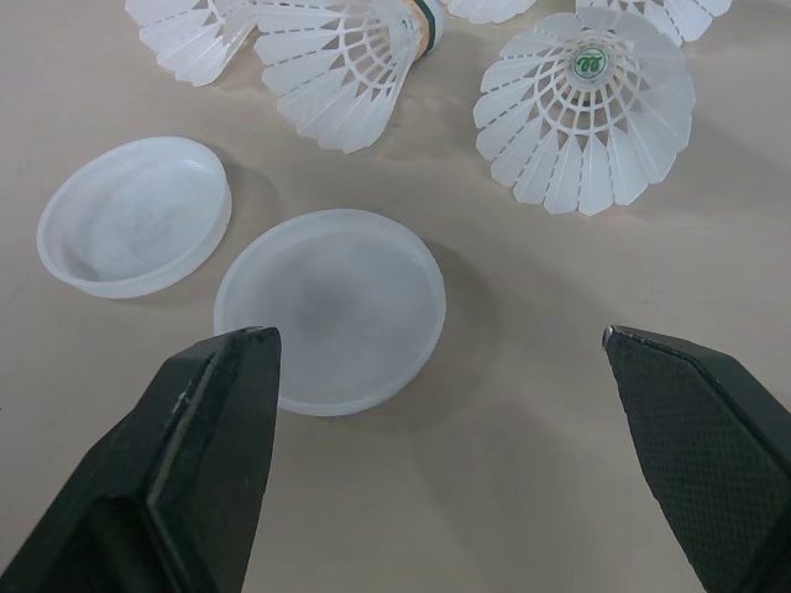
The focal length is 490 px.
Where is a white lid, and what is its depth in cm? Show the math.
Position in the image: (141, 215)
Opposite edges: (46, 265), (224, 176)
Apparent span = sqrt((224 - 46)**2 + (265 - 176)**2) = 199 px
Real span ~ 6.2 cm
Distance from the camera = focal length * real span / apparent span = 490 * 6.2 / 199 = 15.3 cm
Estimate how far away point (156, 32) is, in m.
0.21
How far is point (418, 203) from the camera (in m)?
0.15
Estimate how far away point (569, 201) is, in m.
0.15
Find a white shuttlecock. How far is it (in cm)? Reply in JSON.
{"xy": [339, 56], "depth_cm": 18.3}
